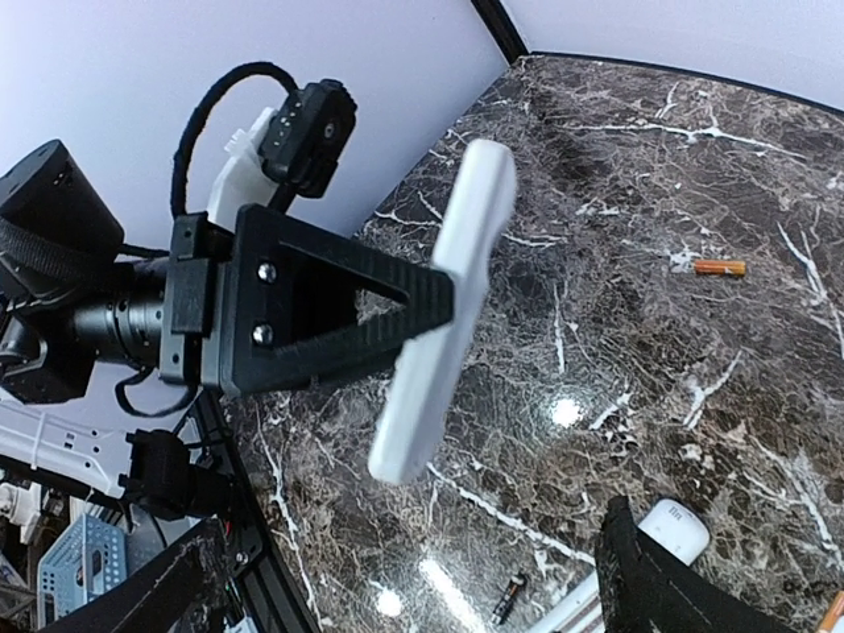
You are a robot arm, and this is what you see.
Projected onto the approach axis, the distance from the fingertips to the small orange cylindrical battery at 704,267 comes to 0.231 m.
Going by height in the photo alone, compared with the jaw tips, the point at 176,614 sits lower.
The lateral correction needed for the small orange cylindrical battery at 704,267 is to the right.
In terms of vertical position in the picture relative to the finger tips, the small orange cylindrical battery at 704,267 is further up.
